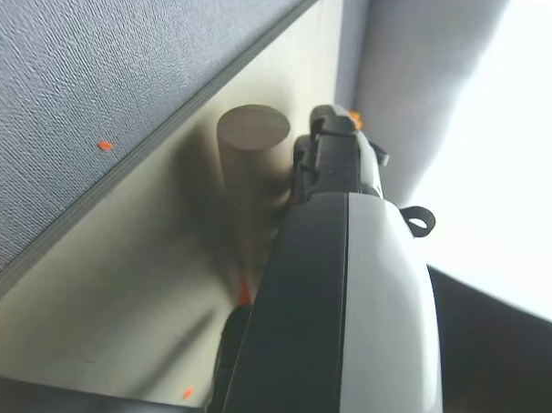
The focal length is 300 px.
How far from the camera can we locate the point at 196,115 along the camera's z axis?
118 millimetres

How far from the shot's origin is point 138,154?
0.105 m

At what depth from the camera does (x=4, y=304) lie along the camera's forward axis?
3.23 inches

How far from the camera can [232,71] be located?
129 millimetres

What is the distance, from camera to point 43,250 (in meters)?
0.089
